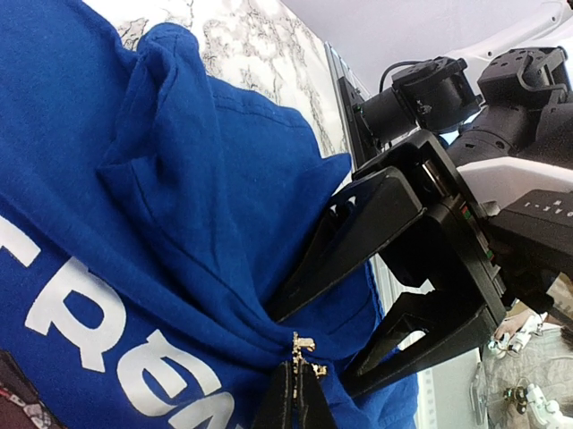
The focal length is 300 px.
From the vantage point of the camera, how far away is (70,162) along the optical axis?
0.272 feet

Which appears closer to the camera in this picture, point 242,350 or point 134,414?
point 134,414

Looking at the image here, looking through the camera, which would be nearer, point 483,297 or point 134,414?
point 134,414

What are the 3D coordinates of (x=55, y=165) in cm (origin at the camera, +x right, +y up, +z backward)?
(-7.9, 1.8, -7.8)

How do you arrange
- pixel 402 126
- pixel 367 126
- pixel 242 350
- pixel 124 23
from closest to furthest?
pixel 242 350 → pixel 124 23 → pixel 402 126 → pixel 367 126

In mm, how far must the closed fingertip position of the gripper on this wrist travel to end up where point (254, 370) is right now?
21

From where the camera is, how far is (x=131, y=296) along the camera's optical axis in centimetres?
8.2

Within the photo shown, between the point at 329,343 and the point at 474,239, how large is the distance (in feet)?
0.27

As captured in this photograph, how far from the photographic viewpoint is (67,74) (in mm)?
89

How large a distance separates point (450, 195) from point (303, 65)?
253 millimetres

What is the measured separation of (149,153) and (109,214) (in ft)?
0.08

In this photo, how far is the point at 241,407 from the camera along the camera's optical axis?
0.323 ft

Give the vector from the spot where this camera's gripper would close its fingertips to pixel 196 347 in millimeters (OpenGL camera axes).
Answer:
(-34, 9, -2)

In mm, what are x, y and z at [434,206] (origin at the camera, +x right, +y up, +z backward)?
(60, 6, -118)

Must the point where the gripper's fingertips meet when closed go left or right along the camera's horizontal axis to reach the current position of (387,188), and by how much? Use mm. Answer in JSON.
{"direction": "right", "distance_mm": 35}

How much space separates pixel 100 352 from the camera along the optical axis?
0.234ft

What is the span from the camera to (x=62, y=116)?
0.276 feet

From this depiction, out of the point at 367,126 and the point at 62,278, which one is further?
the point at 367,126

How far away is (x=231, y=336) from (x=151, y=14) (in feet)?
0.61

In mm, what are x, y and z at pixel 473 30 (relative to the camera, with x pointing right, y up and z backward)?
(352, 369, -435)

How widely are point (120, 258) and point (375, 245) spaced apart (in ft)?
0.29

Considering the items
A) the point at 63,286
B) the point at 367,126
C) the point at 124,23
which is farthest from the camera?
the point at 367,126

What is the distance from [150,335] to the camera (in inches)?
3.35

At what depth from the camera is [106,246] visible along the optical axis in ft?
0.26

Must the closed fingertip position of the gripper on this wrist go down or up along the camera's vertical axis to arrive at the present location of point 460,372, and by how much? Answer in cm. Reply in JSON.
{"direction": "down", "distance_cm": 17.7}

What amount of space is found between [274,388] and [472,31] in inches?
25.83

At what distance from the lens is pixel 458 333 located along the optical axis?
11.3 cm
